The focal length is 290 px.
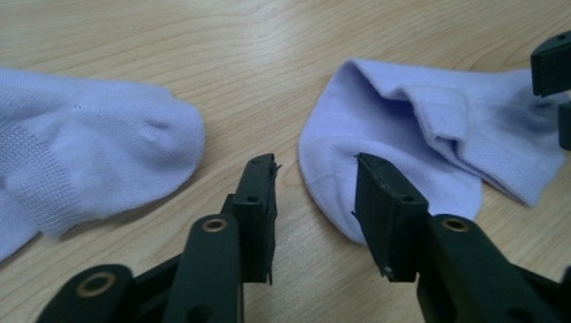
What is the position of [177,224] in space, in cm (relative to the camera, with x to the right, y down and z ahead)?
(-4.2, 2.4, 11.3)

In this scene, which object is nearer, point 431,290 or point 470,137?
point 431,290

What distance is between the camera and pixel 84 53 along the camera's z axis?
0.162 metres

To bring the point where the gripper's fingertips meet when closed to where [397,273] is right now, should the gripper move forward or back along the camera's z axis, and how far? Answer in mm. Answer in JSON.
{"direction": "back", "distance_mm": 42}

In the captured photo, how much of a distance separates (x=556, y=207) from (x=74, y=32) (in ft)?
0.870

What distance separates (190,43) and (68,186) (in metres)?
0.106

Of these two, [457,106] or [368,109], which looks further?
[368,109]

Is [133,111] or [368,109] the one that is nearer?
[133,111]

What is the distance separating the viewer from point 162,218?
0.114 meters

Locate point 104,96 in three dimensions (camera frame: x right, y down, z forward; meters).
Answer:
(-0.076, -0.028, 0.122)

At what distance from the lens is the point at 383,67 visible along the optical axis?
5.66 inches

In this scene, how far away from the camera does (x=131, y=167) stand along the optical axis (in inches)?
4.56

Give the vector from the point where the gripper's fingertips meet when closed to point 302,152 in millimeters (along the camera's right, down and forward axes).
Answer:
(-2, -11, 13)

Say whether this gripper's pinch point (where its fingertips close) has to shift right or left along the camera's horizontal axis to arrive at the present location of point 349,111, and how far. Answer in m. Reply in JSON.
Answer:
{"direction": "right", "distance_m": 0.022}

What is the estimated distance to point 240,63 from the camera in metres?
0.165

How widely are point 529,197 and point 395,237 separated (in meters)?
0.098

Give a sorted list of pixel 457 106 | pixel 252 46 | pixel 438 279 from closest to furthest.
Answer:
pixel 438 279 < pixel 457 106 < pixel 252 46

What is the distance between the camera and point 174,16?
18.6 centimetres

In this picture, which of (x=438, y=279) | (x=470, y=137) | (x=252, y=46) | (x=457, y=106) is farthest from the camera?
(x=252, y=46)

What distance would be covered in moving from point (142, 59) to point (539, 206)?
0.686 feet

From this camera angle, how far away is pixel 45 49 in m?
0.161

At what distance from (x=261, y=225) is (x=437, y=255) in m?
0.039

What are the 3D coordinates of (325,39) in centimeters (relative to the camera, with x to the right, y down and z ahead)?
(2.5, -7.7, 18.3)

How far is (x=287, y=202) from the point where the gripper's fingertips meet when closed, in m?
0.015

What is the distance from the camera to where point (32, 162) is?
4.16 inches

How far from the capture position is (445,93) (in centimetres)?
11.4

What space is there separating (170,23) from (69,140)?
105mm
